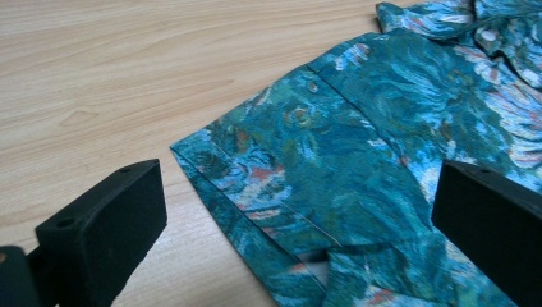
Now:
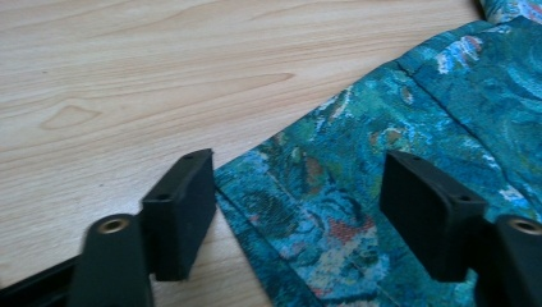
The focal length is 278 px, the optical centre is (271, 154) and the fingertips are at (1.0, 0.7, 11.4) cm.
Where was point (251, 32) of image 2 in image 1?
[204, 54]
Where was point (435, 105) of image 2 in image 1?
[332, 91]
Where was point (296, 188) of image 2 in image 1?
[229, 149]
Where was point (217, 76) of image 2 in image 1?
[179, 85]
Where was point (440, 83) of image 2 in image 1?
[336, 77]
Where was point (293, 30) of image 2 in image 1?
[235, 50]
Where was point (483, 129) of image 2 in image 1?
[363, 104]
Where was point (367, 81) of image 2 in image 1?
[283, 79]
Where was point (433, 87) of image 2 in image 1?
[332, 80]
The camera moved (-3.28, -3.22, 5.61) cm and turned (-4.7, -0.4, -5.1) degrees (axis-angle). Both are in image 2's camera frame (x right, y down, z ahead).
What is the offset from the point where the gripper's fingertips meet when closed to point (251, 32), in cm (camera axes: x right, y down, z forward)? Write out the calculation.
Match in image 1: (204, 54)
Lens distortion: small
With the camera's turn undone = (204, 54) rotated by (4.7, 0.4, 5.1) degrees = (214, 22)
Disparity in x = 214 - 251 = -37 px
Pixels from centre = 214 - 271 = -57 px
Depth = (focal length * move right - pixels from centre * move ahead) / disparity = (278 * (-3.28) - (-57) * 5.61) / (-37) = (-911.84 - (-319.77)) / (-37) = -592.07 / (-37) = 16.0 cm
Right of the camera = (x - centre x) * depth / focal length = (251 - 271) * 16.0 / 278 = -1.2 cm
Down from the camera = (y - centre y) * depth / focal length = (32 - 154) * 16.0 / 278 = -7.0 cm
From the fingertips = (right, down, depth) - fingertips = (-1.2, -7.0, 16.0) - (1.0, 0.7, 11.4) = (-2.2, -7.7, 4.6) cm
Between the fingers? no
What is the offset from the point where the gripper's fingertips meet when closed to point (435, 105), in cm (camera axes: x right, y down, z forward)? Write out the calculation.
Match in image 1: (332, 91)
Lens distortion: small
With the camera's turn undone = (332, 91) rotated by (4.7, 0.4, 5.1) degrees = (342, 72)
Disparity in x = 342 - 435 = -93 px
Pixels from centre = 342 - 271 = 71 px
Depth = (focal length * move right - pixels from centre * move ahead) / disparity = (278 * (-3.28) - 71 * 5.61) / (-93) = (-911.84 - 398.31) / (-93) = -1310.15 / (-93) = 14.1 cm
Right of the camera = (x - centre x) * depth / focal length = (435 - 271) * 14.1 / 278 = 8.3 cm
Down from the camera = (y - centre y) * depth / focal length = (105 - 154) * 14.1 / 278 = -2.5 cm
From the fingertips = (right, down, depth) - fingertips = (8.3, -2.5, 14.1) - (1.0, 0.7, 11.4) = (7.3, -3.2, 2.7) cm
Between the fingers? no
